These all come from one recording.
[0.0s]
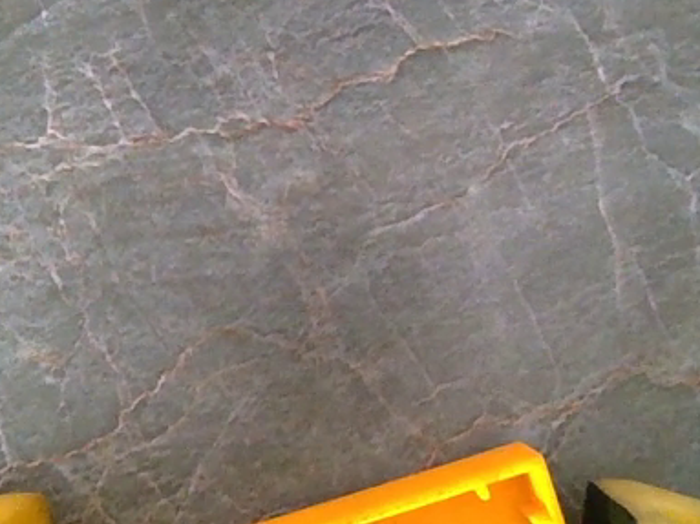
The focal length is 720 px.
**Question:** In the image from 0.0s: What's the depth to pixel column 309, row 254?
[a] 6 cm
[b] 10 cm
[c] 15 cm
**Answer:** [b] 10 cm

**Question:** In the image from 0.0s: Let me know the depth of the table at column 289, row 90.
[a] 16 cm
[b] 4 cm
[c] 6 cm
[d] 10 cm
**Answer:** [d] 10 cm

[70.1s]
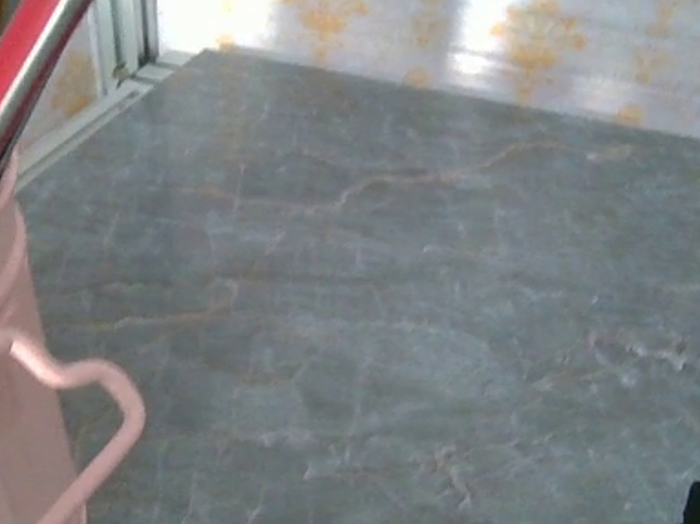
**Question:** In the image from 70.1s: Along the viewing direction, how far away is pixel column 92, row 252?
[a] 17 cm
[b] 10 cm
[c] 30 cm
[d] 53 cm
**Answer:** [c] 30 cm

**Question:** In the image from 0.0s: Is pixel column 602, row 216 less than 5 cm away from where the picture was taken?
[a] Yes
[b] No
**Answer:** [b] No

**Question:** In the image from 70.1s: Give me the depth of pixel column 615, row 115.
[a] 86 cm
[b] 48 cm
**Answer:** [b] 48 cm

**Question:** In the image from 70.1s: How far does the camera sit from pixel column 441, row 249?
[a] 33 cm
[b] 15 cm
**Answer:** [a] 33 cm

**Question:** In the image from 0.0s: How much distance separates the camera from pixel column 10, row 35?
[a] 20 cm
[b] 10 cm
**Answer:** [b] 10 cm

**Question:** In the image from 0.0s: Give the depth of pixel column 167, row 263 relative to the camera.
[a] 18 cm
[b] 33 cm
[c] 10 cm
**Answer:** [c] 10 cm

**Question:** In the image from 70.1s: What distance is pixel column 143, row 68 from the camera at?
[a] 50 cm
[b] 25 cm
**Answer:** [a] 50 cm

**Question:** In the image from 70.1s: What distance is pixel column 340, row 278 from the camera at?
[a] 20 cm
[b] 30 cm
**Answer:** [b] 30 cm

